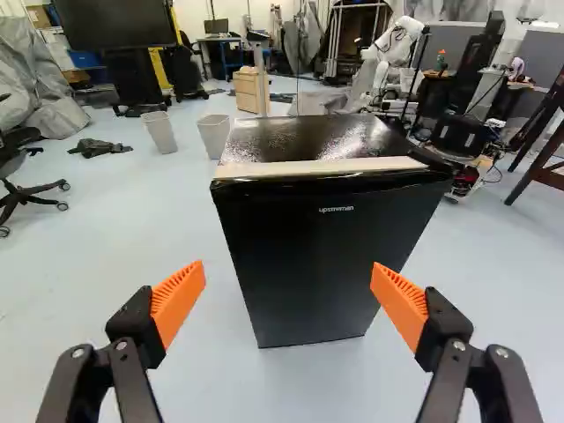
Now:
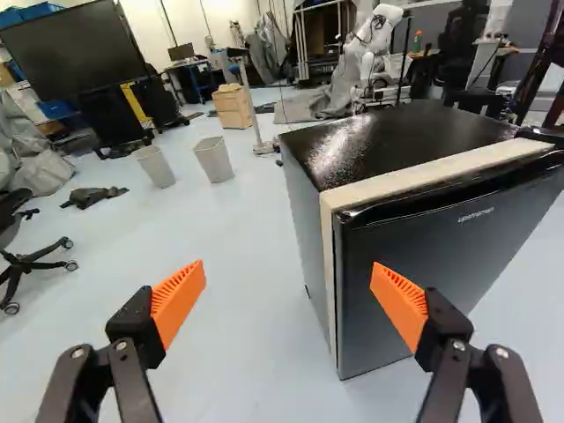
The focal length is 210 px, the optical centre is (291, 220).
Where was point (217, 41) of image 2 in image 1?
[254, 22]
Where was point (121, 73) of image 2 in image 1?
[151, 36]
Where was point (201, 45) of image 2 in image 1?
[238, 23]
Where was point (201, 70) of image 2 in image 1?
[232, 47]
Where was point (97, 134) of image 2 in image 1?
[117, 91]
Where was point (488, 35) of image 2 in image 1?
[494, 66]
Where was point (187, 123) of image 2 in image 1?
[206, 98]
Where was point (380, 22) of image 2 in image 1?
[402, 34]
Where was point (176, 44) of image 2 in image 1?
[214, 17]
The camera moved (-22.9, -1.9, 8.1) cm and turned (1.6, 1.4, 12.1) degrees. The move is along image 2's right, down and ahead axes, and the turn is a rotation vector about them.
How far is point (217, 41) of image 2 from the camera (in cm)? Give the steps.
Same point in image 1: (254, 22)
Lens distortion: small
With the camera's turn undone = (254, 22) rotated by (-1.6, -1.4, -12.1) degrees = (210, 44)
Disparity in x = 210 - 217 = -7 px, too small to triangulate
Estimated depth: about 569.2 cm
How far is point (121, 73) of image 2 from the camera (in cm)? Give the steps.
Same point in image 1: (151, 36)
Lens distortion: too large to triangulate
Estimated depth: about 277.0 cm
